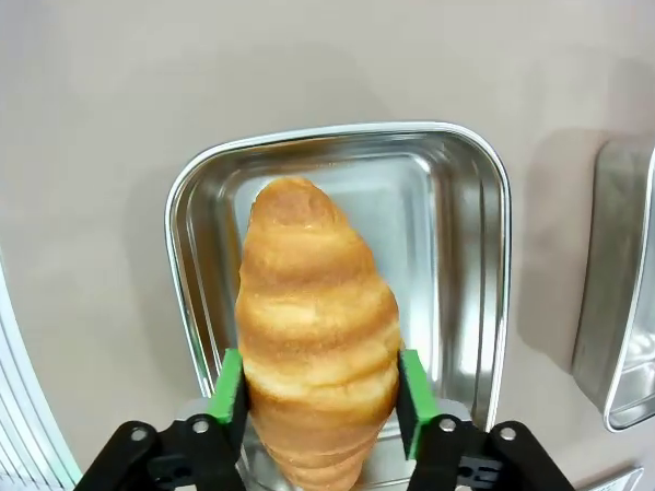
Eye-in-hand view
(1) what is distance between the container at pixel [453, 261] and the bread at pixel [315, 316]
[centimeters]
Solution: Close to 10.3 cm.
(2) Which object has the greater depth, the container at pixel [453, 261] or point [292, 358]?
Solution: That would be the container at pixel [453, 261].
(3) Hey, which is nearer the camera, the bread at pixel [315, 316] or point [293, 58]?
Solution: It's the bread at pixel [315, 316].
